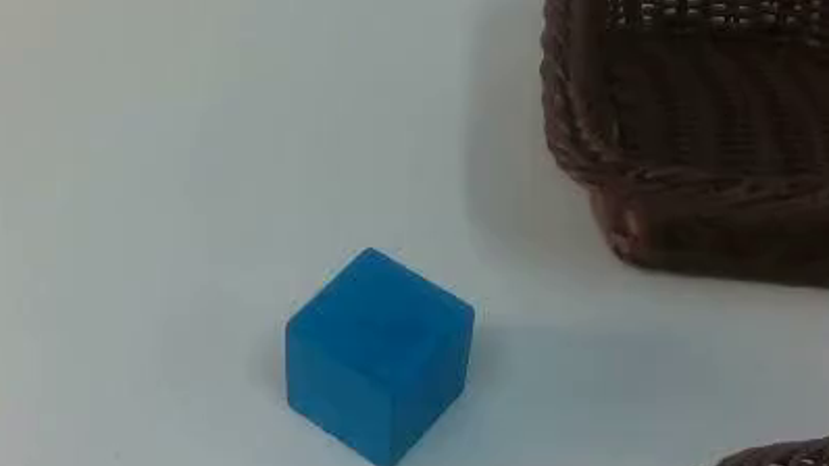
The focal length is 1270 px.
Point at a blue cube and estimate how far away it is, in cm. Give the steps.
Position in the image: (378, 358)
Edges: (325, 429), (426, 282)
Size in pixels = √((426 - 325)² + (429 - 282)²) = 178 px
Physical size ≈ 6.6 cm
Distance from the camera = focal length × physical size / size in pixels = 1270 × 6.6 / 178 = 47.1 cm
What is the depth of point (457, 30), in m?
0.629
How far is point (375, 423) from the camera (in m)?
0.446
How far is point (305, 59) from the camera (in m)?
0.617
